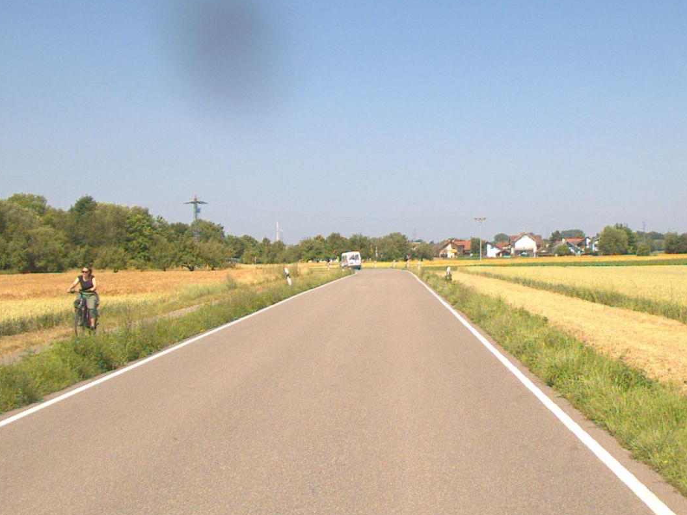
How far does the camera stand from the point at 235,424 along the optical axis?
9.56 metres

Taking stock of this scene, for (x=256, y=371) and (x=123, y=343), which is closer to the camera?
(x=256, y=371)

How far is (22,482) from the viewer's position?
297 inches

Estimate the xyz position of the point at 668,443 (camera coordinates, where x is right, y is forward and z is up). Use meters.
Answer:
(2.44, 7.76, -1.34)

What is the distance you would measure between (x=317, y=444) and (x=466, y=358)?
23.7 feet

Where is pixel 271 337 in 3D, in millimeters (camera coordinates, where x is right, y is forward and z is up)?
(-1342, 19879, -1433)

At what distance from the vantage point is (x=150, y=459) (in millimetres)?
8188

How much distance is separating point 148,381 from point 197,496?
6947 millimetres

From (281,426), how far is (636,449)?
315 cm

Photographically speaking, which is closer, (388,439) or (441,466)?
(441,466)

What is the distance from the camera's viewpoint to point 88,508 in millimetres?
6625

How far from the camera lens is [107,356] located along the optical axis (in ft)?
50.4

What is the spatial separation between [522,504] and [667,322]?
23.6m

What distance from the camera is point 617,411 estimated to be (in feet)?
30.9

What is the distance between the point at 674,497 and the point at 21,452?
17.1 feet

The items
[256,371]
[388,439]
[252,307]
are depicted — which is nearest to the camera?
[388,439]

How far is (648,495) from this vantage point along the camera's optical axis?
21.8 ft

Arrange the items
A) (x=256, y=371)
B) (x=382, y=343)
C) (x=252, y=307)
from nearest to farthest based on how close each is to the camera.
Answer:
(x=256, y=371) < (x=382, y=343) < (x=252, y=307)

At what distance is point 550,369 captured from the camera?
12.7 metres

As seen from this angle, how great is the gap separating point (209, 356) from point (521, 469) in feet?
32.6

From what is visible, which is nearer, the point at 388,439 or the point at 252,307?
the point at 388,439

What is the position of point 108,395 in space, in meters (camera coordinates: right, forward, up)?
(-2.70, 12.35, -1.52)

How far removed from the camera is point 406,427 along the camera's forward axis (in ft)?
30.4
